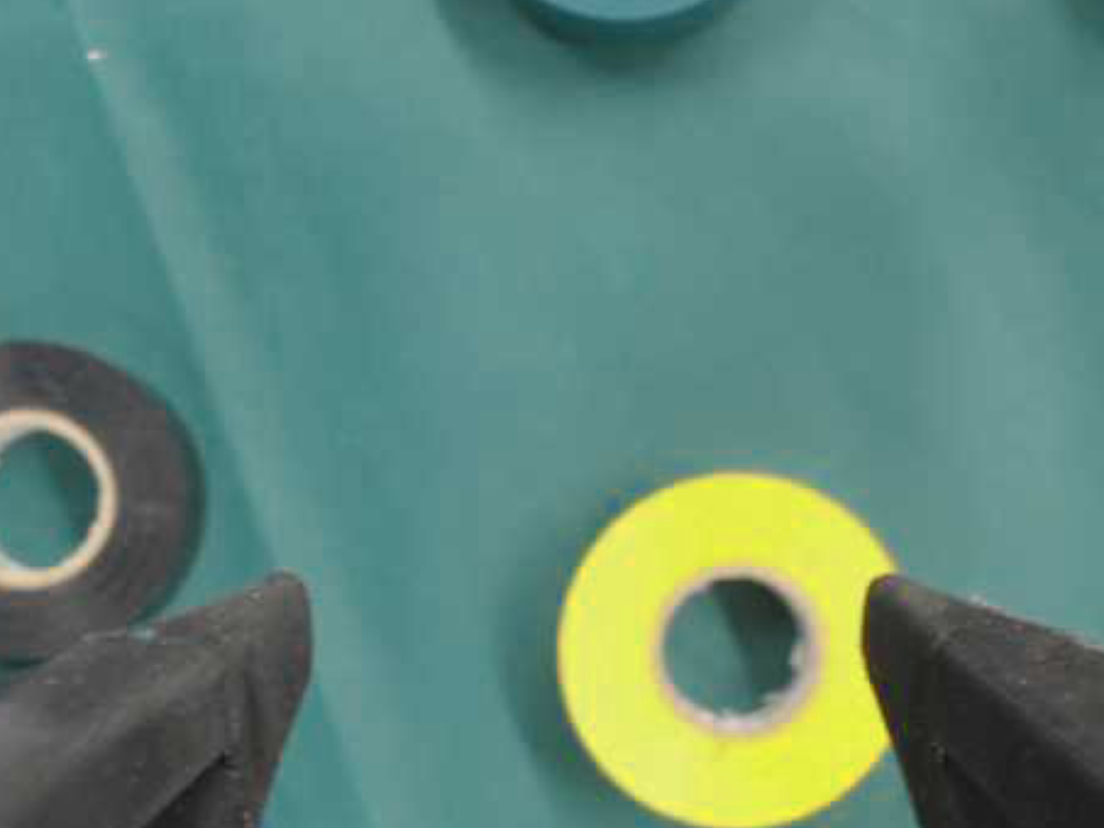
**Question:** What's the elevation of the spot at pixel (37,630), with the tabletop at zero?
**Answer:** 19mm

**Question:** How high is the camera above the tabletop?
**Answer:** 349mm

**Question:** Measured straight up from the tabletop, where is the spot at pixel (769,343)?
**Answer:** 0mm

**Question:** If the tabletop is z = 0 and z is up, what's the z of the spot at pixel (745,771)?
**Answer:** 18mm

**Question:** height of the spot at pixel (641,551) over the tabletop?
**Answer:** 18mm

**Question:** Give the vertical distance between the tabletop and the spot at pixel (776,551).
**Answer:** 18mm

